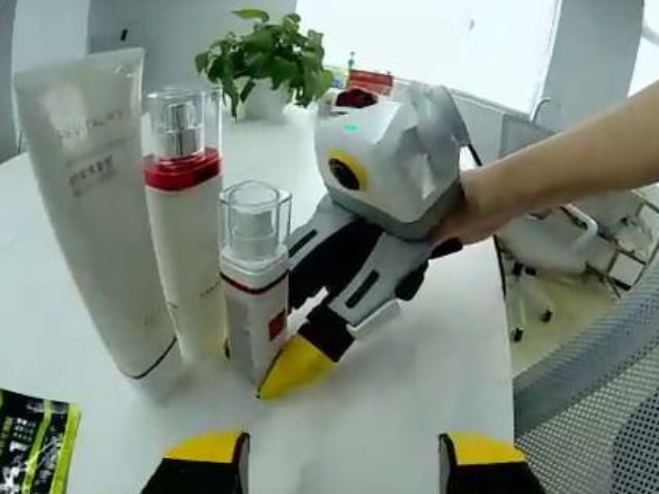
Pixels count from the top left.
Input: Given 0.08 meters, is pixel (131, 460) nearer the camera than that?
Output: no
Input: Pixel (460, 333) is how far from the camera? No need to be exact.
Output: It's roughly 26 centimeters from the lens.
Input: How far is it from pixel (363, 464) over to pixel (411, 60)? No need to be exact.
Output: approx 241 centimeters
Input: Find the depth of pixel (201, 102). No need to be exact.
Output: Looks like 15 centimeters.
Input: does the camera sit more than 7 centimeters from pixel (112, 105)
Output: yes
